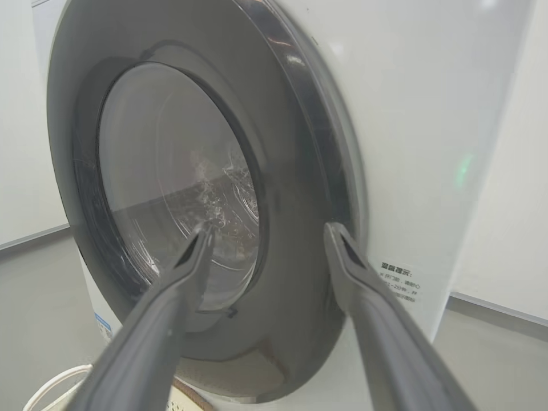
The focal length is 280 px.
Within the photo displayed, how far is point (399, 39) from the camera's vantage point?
0.19 metres

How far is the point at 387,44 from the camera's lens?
196 mm

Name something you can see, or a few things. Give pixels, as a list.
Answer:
- door [65, 142]

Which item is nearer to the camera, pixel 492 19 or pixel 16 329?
pixel 492 19

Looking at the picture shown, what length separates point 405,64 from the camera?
0.19m

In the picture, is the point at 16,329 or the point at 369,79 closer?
the point at 369,79

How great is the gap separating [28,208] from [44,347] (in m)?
0.52

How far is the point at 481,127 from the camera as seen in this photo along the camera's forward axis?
18.3 centimetres

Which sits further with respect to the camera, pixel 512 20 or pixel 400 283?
pixel 400 283

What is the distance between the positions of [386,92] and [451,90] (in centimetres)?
3.9

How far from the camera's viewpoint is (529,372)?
2.047 feet

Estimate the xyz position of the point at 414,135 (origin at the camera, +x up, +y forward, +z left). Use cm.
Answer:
(4.9, 20.2, -9.8)

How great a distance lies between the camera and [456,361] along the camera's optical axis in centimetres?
64.9

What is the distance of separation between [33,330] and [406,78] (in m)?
0.98

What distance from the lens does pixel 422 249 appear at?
0.22m

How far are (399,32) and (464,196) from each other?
0.12m

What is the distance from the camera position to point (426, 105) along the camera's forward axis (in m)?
0.19

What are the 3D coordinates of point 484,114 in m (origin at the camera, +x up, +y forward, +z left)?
(0.056, 0.180, -0.131)
